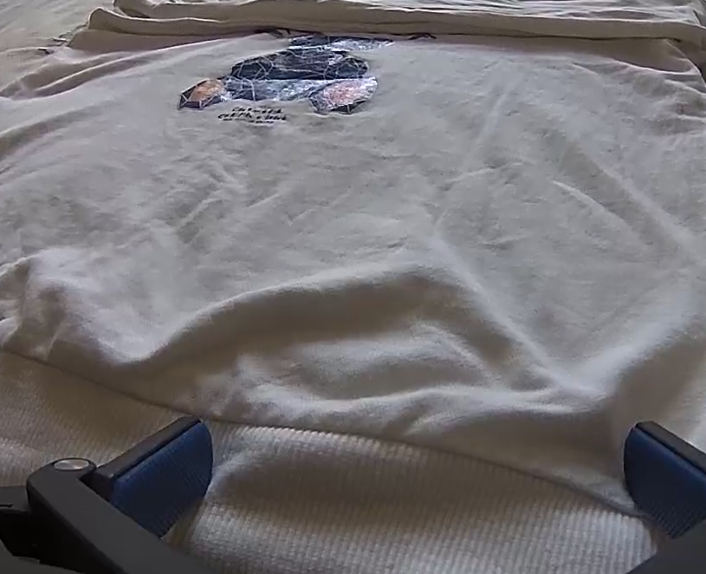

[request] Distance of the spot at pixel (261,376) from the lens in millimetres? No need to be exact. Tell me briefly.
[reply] Roughly 169 mm from the viewpoint.
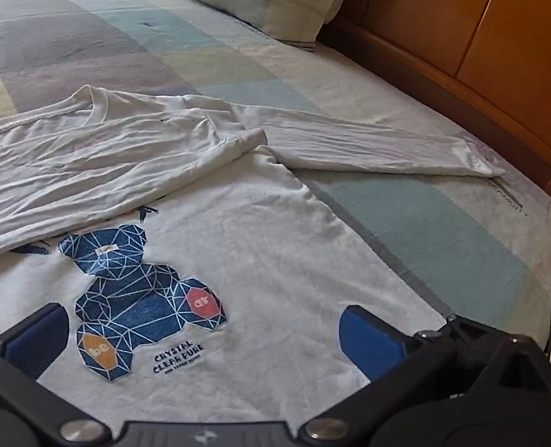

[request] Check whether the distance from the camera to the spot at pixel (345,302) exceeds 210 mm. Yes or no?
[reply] Yes.
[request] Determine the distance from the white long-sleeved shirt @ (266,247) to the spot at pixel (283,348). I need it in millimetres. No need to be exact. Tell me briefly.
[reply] Around 97 mm, point to point.
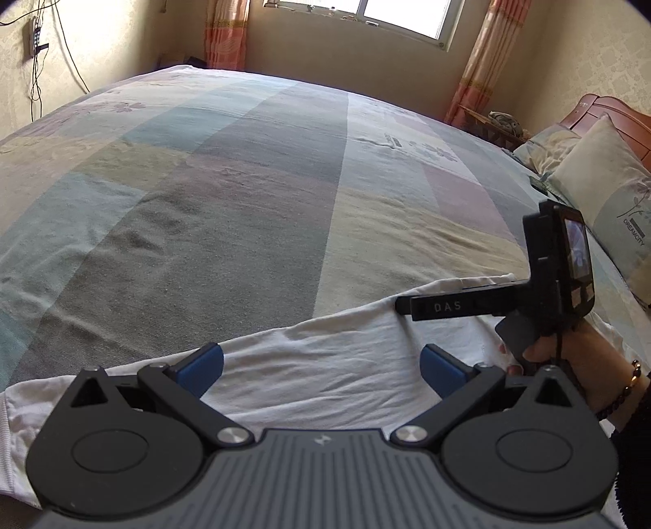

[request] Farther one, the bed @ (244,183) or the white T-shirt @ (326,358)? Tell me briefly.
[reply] I'd go with the bed.
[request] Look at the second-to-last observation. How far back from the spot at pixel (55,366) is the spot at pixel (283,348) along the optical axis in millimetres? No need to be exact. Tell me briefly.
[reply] My estimate is 68 mm.
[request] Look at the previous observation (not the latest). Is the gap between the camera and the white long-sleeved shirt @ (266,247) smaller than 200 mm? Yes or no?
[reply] No.
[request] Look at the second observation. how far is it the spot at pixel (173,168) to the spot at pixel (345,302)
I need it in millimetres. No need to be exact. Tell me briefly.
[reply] Somewhere around 202 mm.
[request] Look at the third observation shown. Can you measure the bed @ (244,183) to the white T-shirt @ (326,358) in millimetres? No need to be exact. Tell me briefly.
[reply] Approximately 270 mm.
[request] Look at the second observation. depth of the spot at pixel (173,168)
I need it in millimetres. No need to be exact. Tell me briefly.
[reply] The spot at pixel (173,168) sits about 390 mm away.
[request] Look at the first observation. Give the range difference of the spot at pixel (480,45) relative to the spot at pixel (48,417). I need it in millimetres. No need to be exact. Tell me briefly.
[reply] Something like 183 mm.
